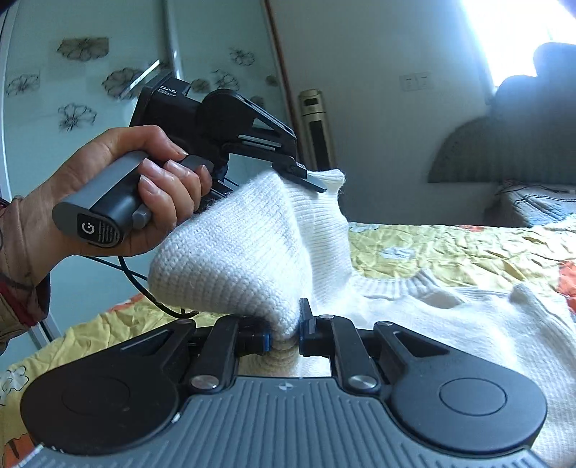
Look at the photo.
**is pixel 421,146 further away than 2 m from cam**
no

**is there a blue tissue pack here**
no

**Depth to the white knitted sweater at 449,324, please.**
0.234 m

**Is it pixel 257,56 or pixel 155,154 that's closer to the camera?**
pixel 155,154

